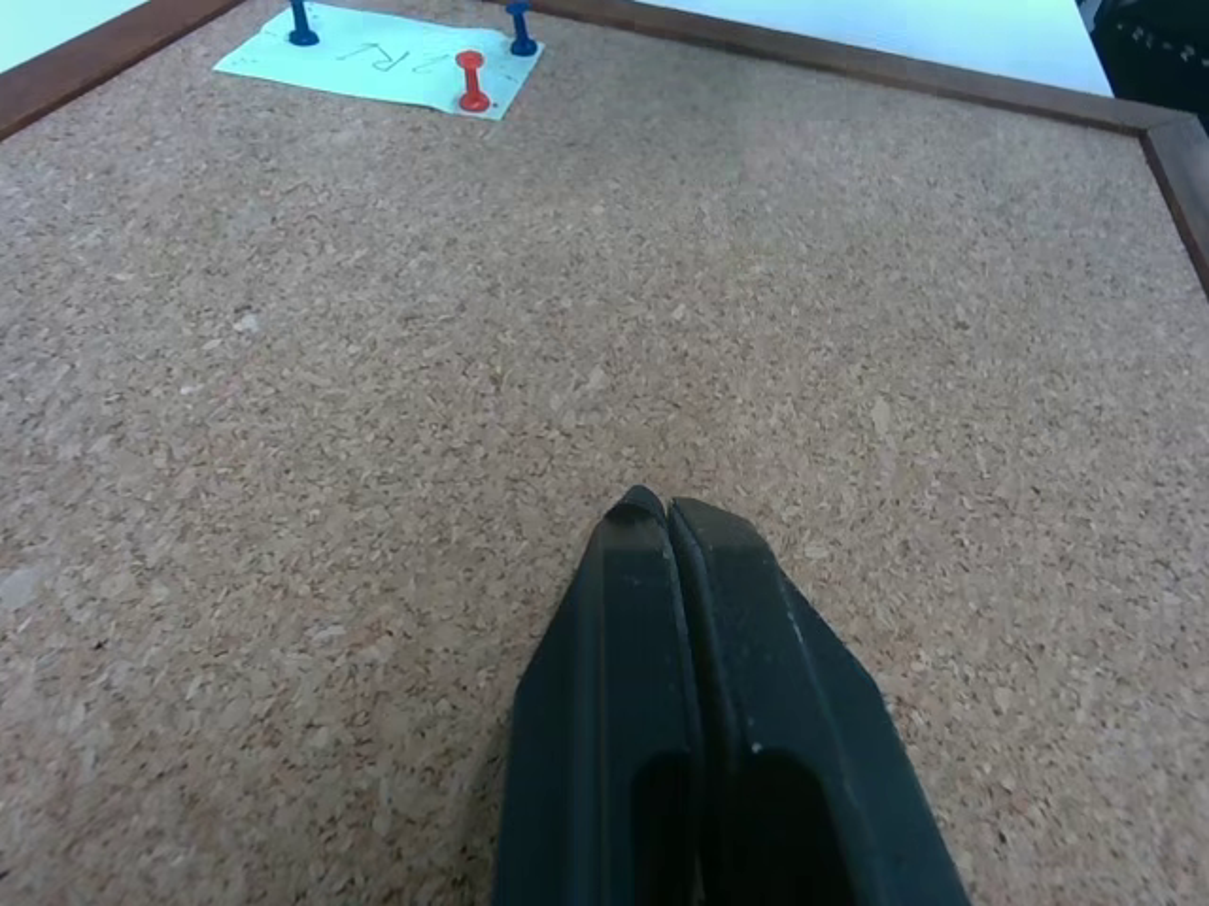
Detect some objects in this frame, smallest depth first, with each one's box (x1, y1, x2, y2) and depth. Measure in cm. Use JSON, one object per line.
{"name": "cork board", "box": [0, 0, 1209, 904], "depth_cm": 11.6}
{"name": "red push pin", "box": [455, 51, 491, 113], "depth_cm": 18.3}
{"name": "light green paper note", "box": [215, 2, 544, 121], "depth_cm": 19.7}
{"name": "blue push pin", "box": [289, 0, 319, 47], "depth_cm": 19.7}
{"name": "blue push pin", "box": [506, 0, 538, 57], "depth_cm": 20.4}

